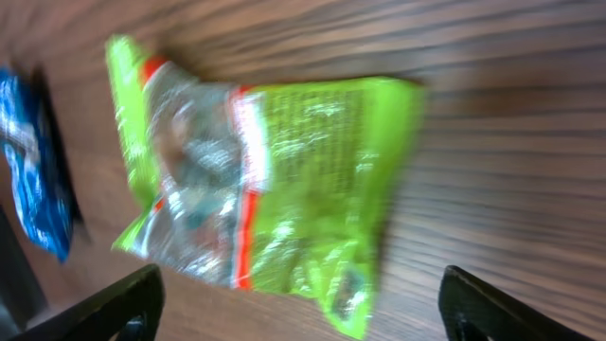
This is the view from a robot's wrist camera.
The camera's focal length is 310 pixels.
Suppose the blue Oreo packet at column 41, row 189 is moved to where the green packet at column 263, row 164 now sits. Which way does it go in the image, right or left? Right.
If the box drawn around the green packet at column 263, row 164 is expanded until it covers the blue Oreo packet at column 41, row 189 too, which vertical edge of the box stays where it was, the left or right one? Right.
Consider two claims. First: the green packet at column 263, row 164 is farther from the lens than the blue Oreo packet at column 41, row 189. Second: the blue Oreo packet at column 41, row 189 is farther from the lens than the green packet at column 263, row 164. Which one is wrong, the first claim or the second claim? The first claim.
